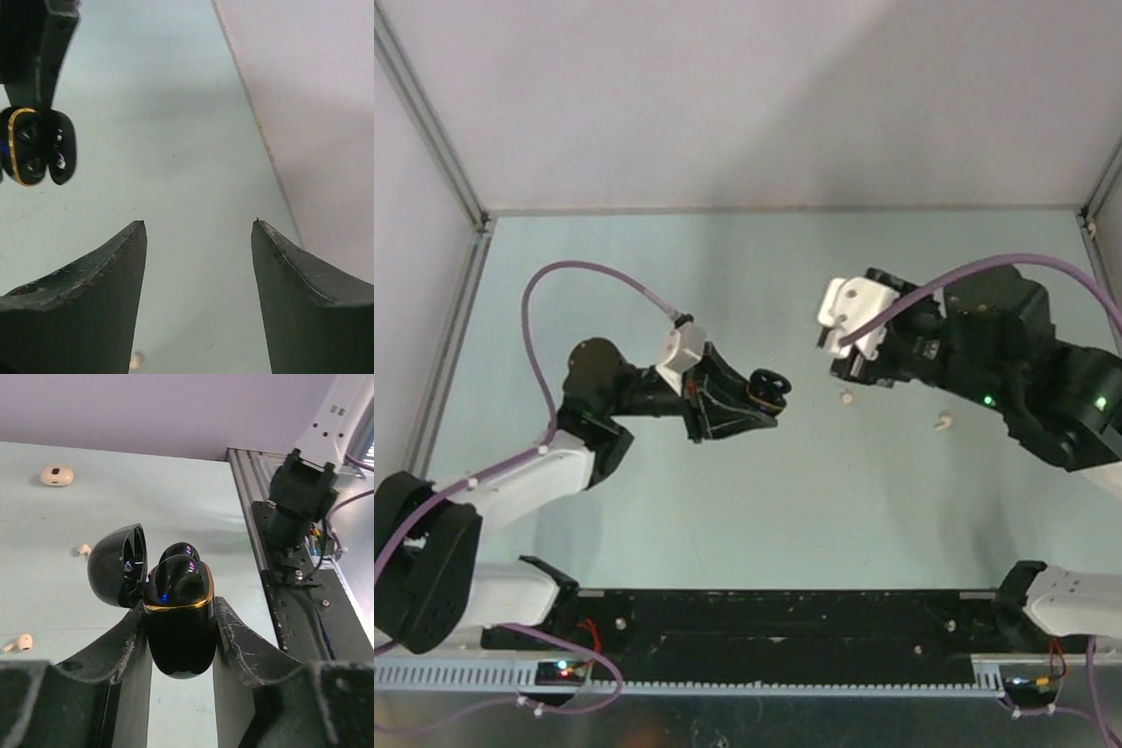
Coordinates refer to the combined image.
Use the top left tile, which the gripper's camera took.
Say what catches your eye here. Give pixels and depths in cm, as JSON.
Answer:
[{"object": "case", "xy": [23, 146], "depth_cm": 22.5}]

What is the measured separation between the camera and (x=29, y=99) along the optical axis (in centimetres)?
23.1

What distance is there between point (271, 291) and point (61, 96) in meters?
0.498

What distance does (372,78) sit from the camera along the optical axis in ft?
1.879

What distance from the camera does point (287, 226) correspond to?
0.748m

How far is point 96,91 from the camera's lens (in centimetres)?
55.4

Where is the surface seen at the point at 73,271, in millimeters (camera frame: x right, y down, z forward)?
(-30, 22, 89)

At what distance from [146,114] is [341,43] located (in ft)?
1.235

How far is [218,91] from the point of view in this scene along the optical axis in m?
0.712

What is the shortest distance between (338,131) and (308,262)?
625 millimetres

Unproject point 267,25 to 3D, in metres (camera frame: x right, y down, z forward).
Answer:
(0.170, -0.340, 0.698)

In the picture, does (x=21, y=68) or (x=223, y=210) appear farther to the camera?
(x=223, y=210)

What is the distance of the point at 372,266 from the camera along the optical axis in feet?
2.181

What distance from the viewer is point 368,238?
2.155 feet

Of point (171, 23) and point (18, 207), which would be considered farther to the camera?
point (171, 23)

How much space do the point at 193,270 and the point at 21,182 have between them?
0.402 meters

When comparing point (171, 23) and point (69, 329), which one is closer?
point (69, 329)

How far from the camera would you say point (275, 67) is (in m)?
0.709
